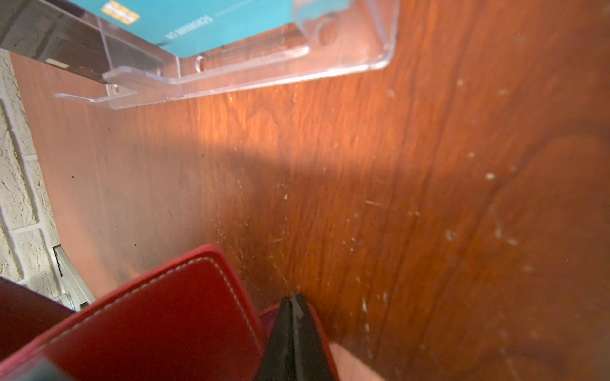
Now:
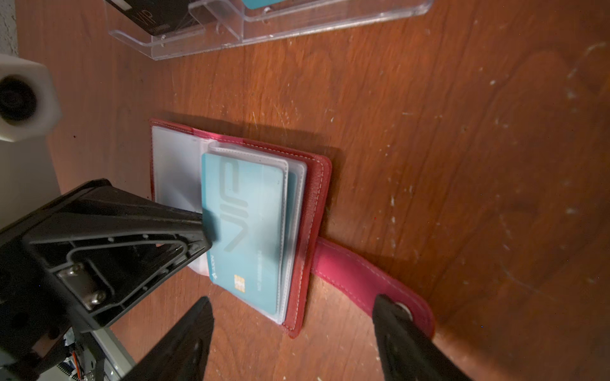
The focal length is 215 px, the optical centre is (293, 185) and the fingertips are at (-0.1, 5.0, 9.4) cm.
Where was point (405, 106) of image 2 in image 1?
[369, 193]
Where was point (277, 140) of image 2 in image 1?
[233, 209]
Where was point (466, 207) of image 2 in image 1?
[458, 336]
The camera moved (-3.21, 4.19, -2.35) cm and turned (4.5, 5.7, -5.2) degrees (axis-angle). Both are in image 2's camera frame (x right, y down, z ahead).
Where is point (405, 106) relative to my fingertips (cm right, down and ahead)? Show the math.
Match in image 1: (369, 193)
Lens distortion: small
With the camera's turn undone = (369, 193) rotated by (-4.5, -5.7, 5.2) degrees = (344, 215)
Parallax in y = 215 − 106 = 109 px
Pixels from centre = 215 − 185 = 30 px
Depth = (focal length × move down − pixels from centre × move ahead) / parallax = (215 × 4.19 − 30 × (-2.35)) / 109 = (900.85 − (-70.5)) / 109 = 971.35 / 109 = 8.9 cm
Right of the camera ≈ 4.7 cm
Down from the camera ≈ -3.1 cm
From the fingertips = (right, down, depth) − fingertips = (4.7, -3.1, 8.9) − (-0.1, 5.0, 9.4) = (4.8, -8.1, -0.5) cm
Between the fingers? no
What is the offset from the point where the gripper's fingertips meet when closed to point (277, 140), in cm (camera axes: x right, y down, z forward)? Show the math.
Match in image 1: (233, 209)
Lens distortion: small
With the camera's turn undone = (233, 209) rotated by (-4.5, -5.7, 5.2) degrees = (206, 221)
Parallax in y = 221 − 140 = 81 px
Pixels from centre = 221 − 185 = 36 px
Depth = (focal length × move down − pixels from centre × move ahead) / parallax = (215 × 4.19 − 36 × (-2.35)) / 81 = (900.85 − (-84.6)) / 81 = 985.45 / 81 = 12.2 cm
Right of the camera ≈ -0.9 cm
Down from the camera ≈ -2.4 cm
From the fingertips = (right, down, depth) − fingertips = (-0.9, -2.4, 12.2) − (-0.1, 5.0, 9.4) = (-0.8, -7.4, 2.8) cm
Between the fingers? no
